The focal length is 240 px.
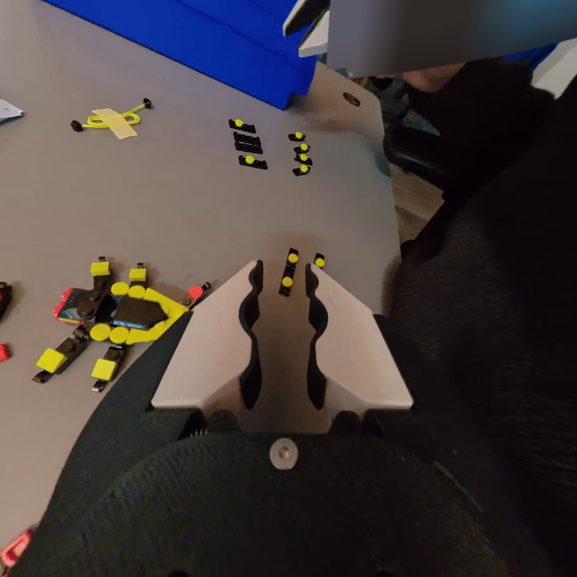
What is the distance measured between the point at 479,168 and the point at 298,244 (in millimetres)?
235

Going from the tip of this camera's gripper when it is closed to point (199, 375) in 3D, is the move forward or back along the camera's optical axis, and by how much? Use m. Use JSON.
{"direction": "back", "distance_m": 0.082}

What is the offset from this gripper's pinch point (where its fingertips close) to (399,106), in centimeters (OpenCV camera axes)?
(85.2, -137.8, 170.0)

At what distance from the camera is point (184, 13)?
0.235 metres

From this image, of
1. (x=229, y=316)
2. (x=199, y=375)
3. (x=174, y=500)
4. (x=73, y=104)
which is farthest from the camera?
(x=73, y=104)

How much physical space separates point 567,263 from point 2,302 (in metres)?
0.300

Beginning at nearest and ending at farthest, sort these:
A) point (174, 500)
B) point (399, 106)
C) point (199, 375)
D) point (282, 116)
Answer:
point (174, 500), point (199, 375), point (282, 116), point (399, 106)

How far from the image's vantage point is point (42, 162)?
0.540 feet

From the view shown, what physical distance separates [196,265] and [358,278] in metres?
0.144

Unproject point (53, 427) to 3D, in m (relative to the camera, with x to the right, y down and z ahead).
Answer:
(-0.109, 0.064, 0.112)

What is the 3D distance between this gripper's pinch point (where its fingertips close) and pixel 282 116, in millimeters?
254

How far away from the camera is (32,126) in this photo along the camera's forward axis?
0.569 ft

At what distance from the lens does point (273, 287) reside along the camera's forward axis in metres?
0.190

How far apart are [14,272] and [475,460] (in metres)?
0.211

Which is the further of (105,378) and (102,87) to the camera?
(102,87)

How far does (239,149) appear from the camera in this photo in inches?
9.65

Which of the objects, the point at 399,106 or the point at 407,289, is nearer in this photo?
the point at 407,289

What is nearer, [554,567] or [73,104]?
[554,567]

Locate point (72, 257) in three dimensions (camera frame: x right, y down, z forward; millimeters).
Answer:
(-130, -19, 146)

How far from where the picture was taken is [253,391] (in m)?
0.073

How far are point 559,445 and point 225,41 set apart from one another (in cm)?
40.9

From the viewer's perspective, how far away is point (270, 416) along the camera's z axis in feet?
0.485

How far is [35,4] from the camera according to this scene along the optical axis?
229mm

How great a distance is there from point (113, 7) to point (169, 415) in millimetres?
377

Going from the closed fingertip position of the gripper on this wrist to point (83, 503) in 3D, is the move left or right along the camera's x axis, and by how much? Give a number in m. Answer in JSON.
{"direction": "left", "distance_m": 0.039}

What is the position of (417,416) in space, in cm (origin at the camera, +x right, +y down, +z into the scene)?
(3.3, 3.2, 6.1)

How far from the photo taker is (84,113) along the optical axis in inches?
7.69
